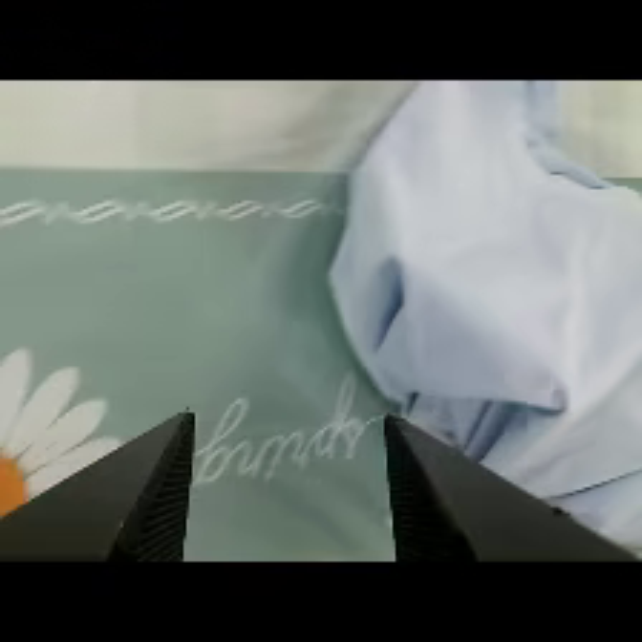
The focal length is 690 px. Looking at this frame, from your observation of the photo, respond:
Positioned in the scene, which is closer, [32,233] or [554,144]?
[32,233]

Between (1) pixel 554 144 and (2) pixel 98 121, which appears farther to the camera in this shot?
(1) pixel 554 144

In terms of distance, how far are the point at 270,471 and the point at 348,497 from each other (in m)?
0.050

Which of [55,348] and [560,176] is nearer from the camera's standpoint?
[55,348]

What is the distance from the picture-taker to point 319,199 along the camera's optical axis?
1.183 feet

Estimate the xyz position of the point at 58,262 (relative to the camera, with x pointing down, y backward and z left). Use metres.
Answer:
(-0.030, -0.296, 0.103)

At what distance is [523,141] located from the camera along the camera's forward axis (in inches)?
16.93

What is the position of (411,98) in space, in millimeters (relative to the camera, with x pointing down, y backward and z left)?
(-132, -389, -63)

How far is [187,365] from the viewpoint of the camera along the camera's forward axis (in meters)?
0.324

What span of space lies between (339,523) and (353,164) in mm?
191

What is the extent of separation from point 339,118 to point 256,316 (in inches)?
4.60

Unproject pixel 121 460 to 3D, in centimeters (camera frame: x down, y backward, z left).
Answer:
(1.8, -9.6, 2.5)

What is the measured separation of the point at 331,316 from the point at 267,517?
0.353 feet

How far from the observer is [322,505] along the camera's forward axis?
0.358 m

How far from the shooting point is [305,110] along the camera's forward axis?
35.6 cm

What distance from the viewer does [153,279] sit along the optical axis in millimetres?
316

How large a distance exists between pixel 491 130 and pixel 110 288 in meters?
0.252

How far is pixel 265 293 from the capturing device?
345 mm

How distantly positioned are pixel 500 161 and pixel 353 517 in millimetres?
228

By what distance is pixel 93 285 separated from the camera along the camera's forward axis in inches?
11.91

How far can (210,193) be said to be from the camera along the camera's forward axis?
1.085 feet
